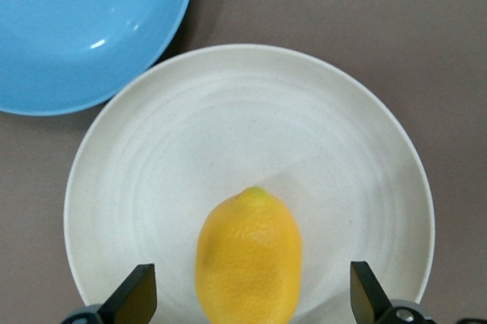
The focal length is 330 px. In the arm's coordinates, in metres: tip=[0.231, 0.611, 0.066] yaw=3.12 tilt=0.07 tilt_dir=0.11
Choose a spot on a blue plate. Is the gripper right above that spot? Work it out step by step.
Blue plate: at (91, 10)
Going straight down, the gripper lands at: (256, 256)
Gap right in the image ≈ -0.106 m
Gap up in the image ≈ 0.141 m
Image right, in the arm's axes = (cos(yaw), sin(yaw)) = (cos(3.12), sin(3.12)) = (-1.000, 0.022)
Image up, in the arm's axes = (-sin(yaw), cos(yaw)) = (-0.022, -1.000)
Move = gap right × image right + gap up × image up = -0.106 × (-1.000, 0.022) + 0.141 × (-0.022, -1.000) = (0.103, -0.143) m
Goal = tip + move = (0.231, 0.611) + (0.103, -0.143) = (0.334, 0.468) m
Length of the move = √(0.103² + (-0.143)²) = 0.176 m
Lined up (within 0.02 m)? 0.176 ≥ 0.02, so no
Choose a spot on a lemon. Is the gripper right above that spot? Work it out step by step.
Lemon: at (249, 245)
Going straight down, the gripper lands at: (256, 256)
Gap right in the image ≈ -0.004 m
Gap up in the image ≈ 0.006 m
Image right, in the arm's axes = (cos(yaw), sin(yaw)) = (cos(3.12), sin(3.12)) = (-1.000, 0.022)
Image up, in the arm's axes = (-sin(yaw), cos(yaw)) = (-0.022, -1.000)
Move = gap right × image right + gap up × image up = -0.004 × (-1.000, 0.022) + 0.006 × (-0.022, -1.000) = (0.004, -0.006) m
Goal = tip + move = (0.231, 0.611) + (0.004, -0.006) = (0.235, 0.605) m
Length of the move = √(0.004² + (-0.006)²) = 0.007 m
Lined up (within 0.02 m)? 0.007 < 0.02, so yes
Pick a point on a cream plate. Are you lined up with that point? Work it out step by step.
Cream plate: at (223, 120)
Going straight down, the gripper lands at: (256, 256)
Gap right in the image ≈ -0.025 m
Gap up in the image ≈ 0.071 m
Image right, in the arm's axes = (cos(yaw), sin(yaw)) = (cos(3.12), sin(3.12)) = (-1.000, 0.022)
Image up, in the arm's axes = (-sin(yaw), cos(yaw)) = (-0.022, -1.000)
Move = gap right × image right + gap up × image up = -0.025 × (-1.000, 0.022) + 0.071 × (-0.022, -1.000) = (0.023, -0.072) m
Goal = tip + move = (0.231, 0.611) + (0.023, -0.072) = (0.254, 0.539) m
Length of the move = √(0.023² + (-0.072)²) = 0.076 m
Lined up (within 0.02 m)? 0.076 ≥ 0.02, so no
